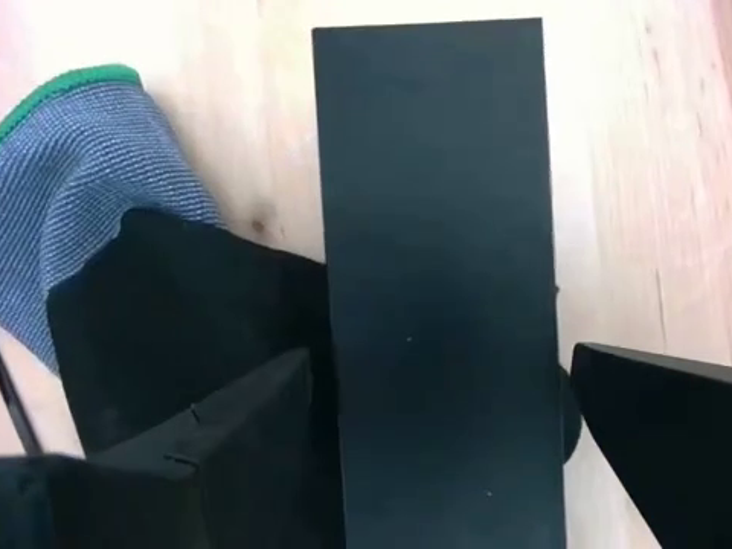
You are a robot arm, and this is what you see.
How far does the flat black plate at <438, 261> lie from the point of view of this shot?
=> About 9.6 cm
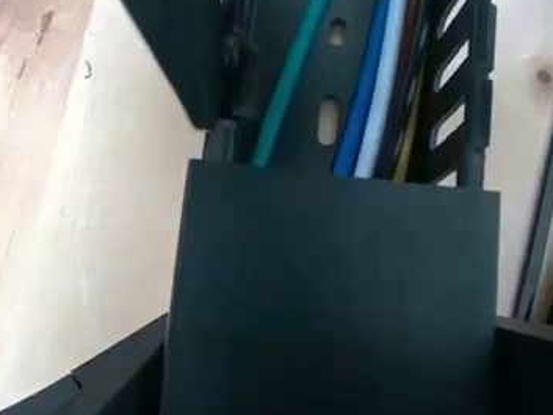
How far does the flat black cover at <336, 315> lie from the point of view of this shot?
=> About 7.7 cm
